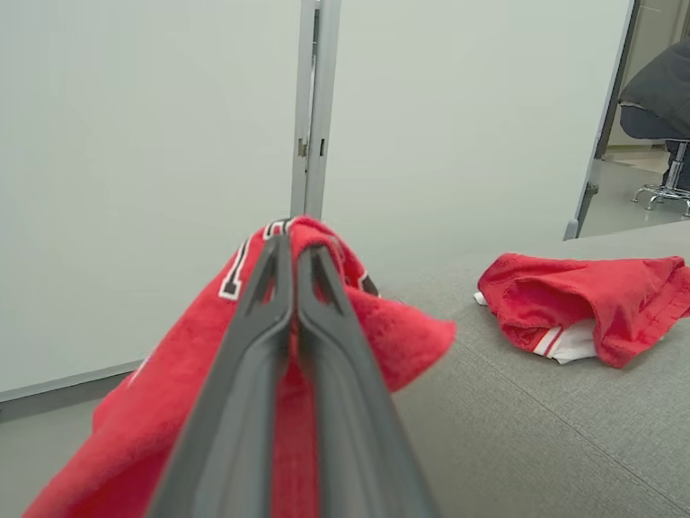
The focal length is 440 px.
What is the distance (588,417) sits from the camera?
0.455m

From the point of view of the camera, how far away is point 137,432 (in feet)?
0.301

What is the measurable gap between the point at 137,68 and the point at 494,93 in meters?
0.842

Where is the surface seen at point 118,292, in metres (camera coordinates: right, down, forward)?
(-0.409, 0.063, 0.756)

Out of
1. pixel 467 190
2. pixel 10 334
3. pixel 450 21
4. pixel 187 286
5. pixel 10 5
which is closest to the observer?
pixel 10 5

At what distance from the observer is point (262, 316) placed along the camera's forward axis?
0.260ft

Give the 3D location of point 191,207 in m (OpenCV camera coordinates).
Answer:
(-0.280, -0.095, 0.779)

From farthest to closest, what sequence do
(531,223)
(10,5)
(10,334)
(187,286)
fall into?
(531,223), (187,286), (10,334), (10,5)

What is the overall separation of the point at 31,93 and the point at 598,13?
4.511ft

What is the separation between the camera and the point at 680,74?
7.803ft

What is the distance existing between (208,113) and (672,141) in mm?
2871

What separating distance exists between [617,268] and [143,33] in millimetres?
713

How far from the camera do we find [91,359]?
0.772 metres

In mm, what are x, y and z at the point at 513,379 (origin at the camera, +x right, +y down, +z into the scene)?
(178, 128, 508)

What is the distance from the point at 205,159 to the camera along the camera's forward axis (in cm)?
76.1

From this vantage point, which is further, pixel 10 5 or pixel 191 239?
pixel 191 239

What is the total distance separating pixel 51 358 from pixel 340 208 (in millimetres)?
638

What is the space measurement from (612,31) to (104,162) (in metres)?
1.377

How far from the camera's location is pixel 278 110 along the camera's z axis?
2.651 feet

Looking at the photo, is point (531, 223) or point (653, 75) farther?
point (653, 75)

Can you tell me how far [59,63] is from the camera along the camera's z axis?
57.4 centimetres

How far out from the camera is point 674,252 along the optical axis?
82.9 cm

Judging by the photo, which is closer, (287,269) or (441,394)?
(287,269)
